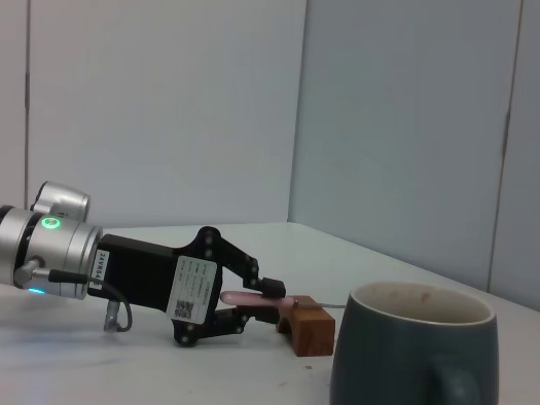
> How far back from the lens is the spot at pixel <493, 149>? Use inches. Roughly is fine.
Approx. 27 in
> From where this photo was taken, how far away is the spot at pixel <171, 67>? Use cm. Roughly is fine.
Approx. 89 cm
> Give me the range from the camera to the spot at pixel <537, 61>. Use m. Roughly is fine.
Approx. 0.64 m
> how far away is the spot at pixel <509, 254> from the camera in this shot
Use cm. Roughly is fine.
Approx. 68 cm
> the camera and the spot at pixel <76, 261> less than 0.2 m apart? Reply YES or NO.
NO
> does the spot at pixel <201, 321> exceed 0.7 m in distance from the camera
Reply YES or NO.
NO
